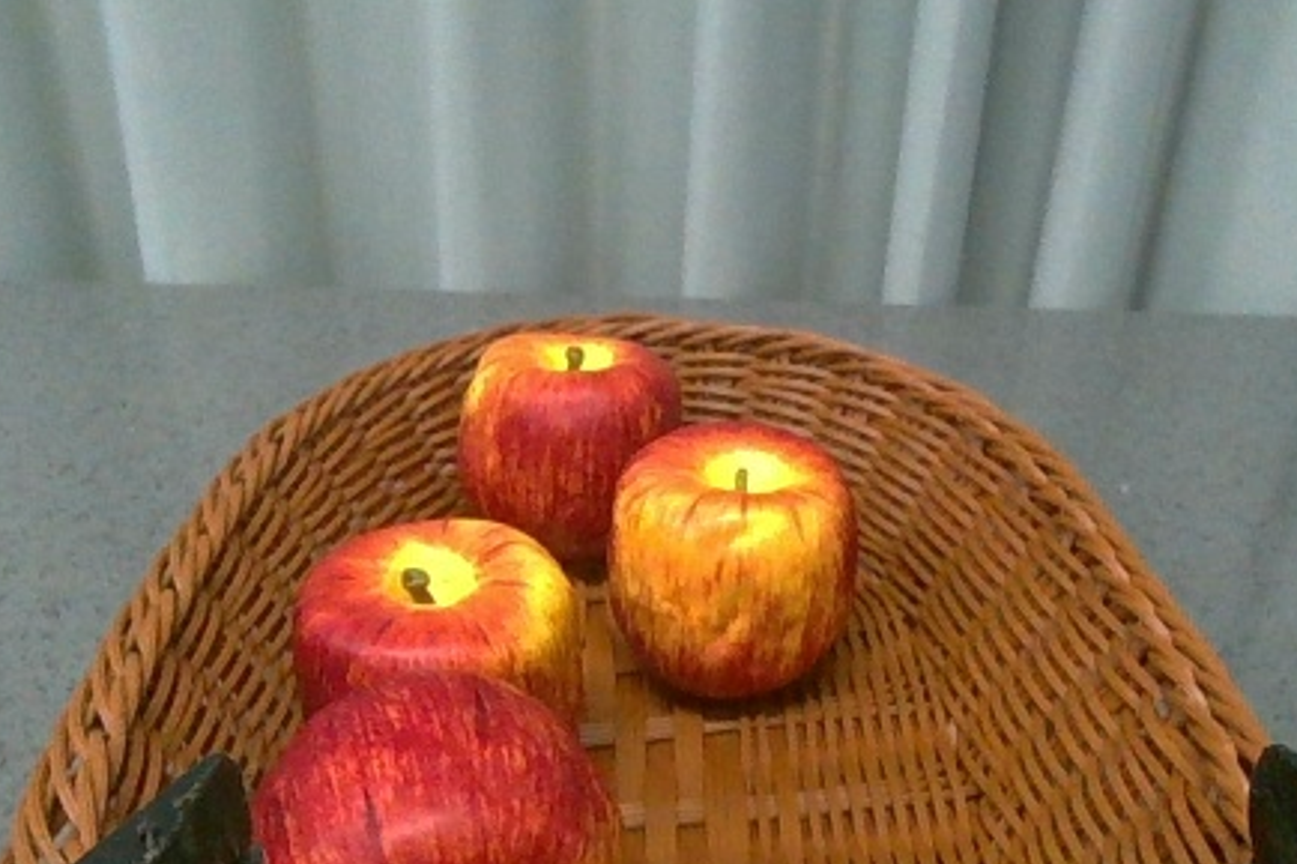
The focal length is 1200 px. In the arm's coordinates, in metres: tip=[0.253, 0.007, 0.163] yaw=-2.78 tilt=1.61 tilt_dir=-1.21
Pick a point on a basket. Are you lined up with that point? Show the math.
Basket: at (981, 862)
Where the gripper would land if lowered vertically: below the picture
Offset right in the picture ≈ 0.079 m
Offset up in the picture ≈ 0.129 m
Picture right, in the arm's axes = (cos(yaw), sin(yaw)) = (cos(-2.78), sin(-2.78)) = (-0.935, -0.354)
Picture up, in the arm's axes = (-sin(yaw), cos(yaw)) = (0.354, -0.935)
Move = offset right × picture right + offset up × picture up = 0.079 × (-0.935, -0.354) + 0.129 × (0.354, -0.935) = (-0.028, -0.149) m
Goal = tip + move = (0.253, 0.007) + (-0.028, -0.149) = (0.225, -0.142) m
Distance to move = √((-0.028)² + (-0.149)²) = 0.152 m
Lined up (within 0.02 m)? 0.152 ≥ 0.02, so no
